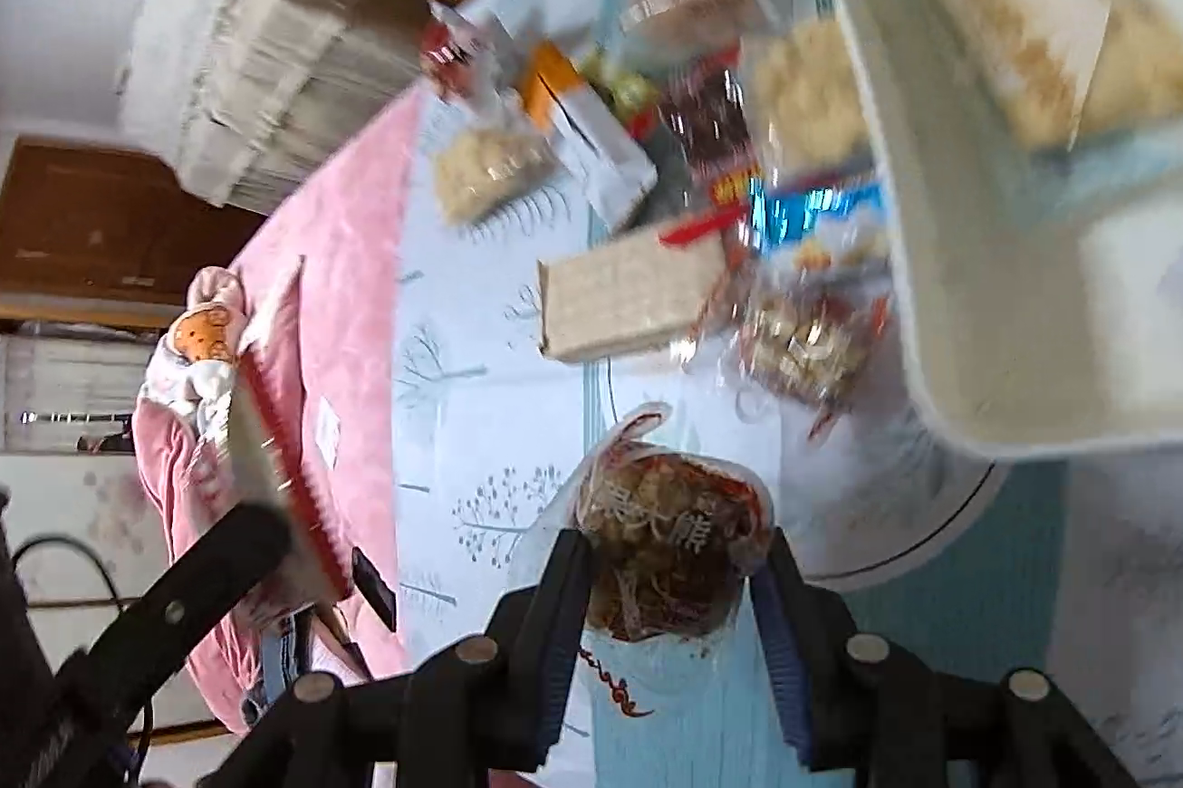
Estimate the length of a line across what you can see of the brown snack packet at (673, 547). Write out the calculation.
True size ~ 4.5 cm
Edges: (577, 491), (742, 588)
Size in the image = sqrt((742 - 577)**2 + (588 - 491)**2) = 191 px
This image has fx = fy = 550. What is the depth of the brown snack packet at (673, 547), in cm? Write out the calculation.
Distance = focal length * true size / size in the image = 550 * 4.5 / 191 = 13.0 cm
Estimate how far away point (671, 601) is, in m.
0.119
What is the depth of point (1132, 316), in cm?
14.5
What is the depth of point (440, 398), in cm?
37.1
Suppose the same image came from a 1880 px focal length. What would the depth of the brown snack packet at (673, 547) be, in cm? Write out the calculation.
Distance = focal length * true size / size in the image = 1880 * 4.5 / 191 = 44.3 cm
